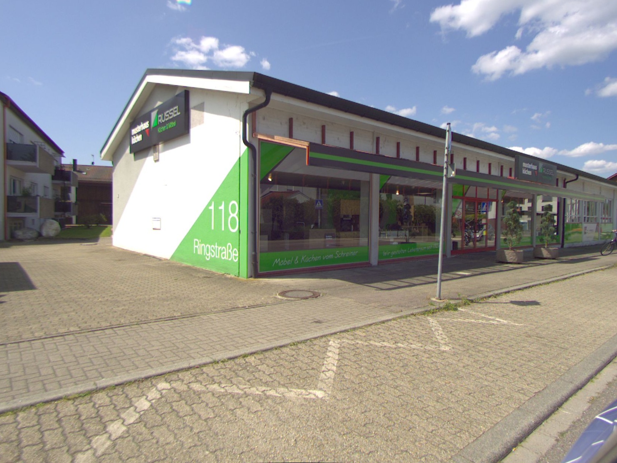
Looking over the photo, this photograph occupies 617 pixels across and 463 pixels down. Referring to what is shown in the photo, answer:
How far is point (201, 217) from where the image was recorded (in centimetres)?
1059

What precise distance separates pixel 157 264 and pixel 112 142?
8248mm

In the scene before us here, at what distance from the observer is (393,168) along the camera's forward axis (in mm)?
8981

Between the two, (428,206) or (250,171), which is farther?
(428,206)

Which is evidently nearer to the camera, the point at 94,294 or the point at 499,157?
the point at 94,294

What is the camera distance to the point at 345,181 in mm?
13499

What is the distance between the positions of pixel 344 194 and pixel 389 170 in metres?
5.48

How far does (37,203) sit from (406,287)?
2187 cm

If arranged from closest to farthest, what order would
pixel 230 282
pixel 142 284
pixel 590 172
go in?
pixel 142 284, pixel 230 282, pixel 590 172

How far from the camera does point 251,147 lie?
870 cm

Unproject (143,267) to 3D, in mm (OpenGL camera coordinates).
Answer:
(-4649, -961, -10686)

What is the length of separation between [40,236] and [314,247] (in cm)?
1909

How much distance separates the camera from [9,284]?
290 inches

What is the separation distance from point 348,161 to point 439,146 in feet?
24.6

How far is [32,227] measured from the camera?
27.0 meters

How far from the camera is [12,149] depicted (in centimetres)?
2056

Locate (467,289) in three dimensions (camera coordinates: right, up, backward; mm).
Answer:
(3135, -1097, -7612)

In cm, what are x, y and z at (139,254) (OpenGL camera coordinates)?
(-636, -82, -1425)

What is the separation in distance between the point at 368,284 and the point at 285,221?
30.6 ft

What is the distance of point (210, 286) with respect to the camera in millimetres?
7683

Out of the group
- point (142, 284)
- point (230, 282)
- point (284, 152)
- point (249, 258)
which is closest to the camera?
point (142, 284)

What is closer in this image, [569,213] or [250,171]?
[250,171]

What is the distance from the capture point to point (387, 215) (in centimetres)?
1625
